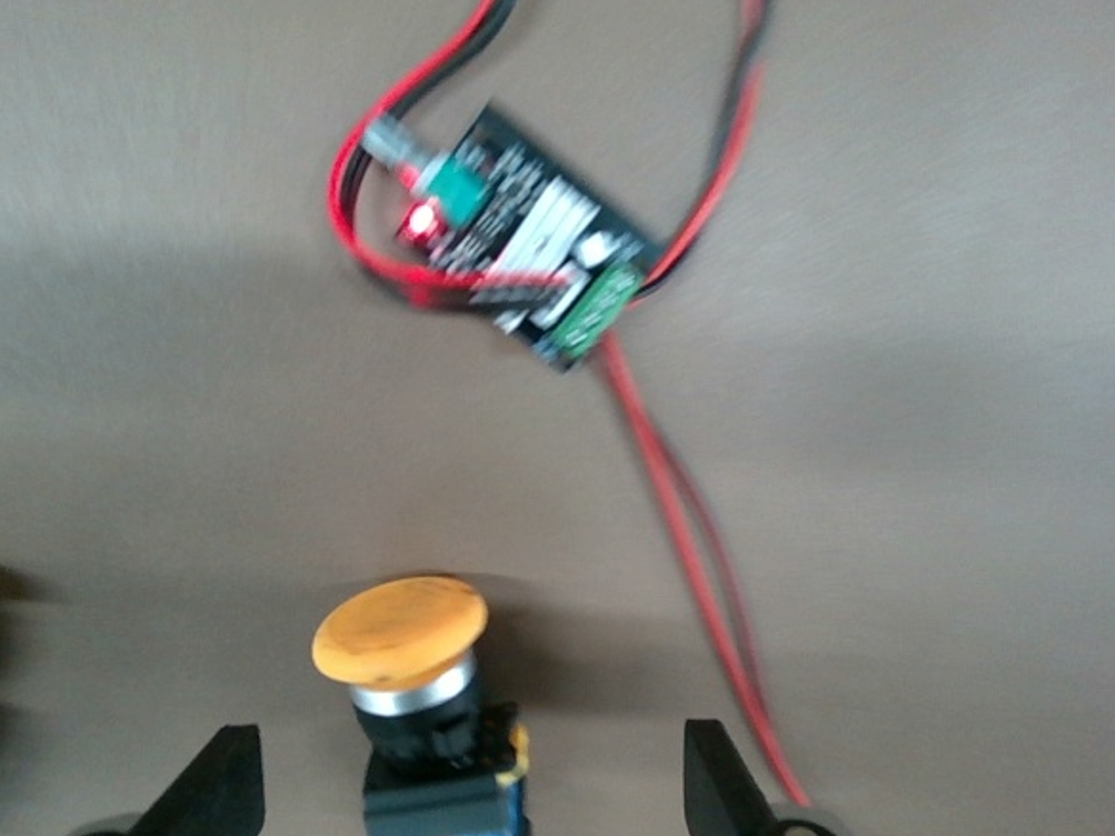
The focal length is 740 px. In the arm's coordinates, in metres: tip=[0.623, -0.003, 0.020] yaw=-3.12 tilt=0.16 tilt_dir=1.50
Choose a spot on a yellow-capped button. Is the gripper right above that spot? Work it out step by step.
Yellow-capped button: at (405, 633)
Going straight down, the gripper lands at: (477, 726)
Gap right in the image: about -0.014 m
Gap up in the image: about 0.023 m
Image right, in the arm's axes = (cos(yaw), sin(yaw)) = (cos(-3.12), sin(-3.12)) = (-1.000, -0.022)
Image up, in the arm's axes = (-sin(yaw), cos(yaw)) = (0.022, -1.000)
Move = gap right * image right + gap up * image up = -0.014 * (-1.000, -0.022) + 0.023 * (0.022, -1.000) = (0.015, -0.023) m
New position = tip + move = (0.623, -0.003) + (0.015, -0.023) = (0.638, -0.026) m
Distance to move = sqrt(0.015^2 + (-0.023)^2) = 0.027 m
Lined up (within 0.02 m)? 0.027 >= 0.02, so no
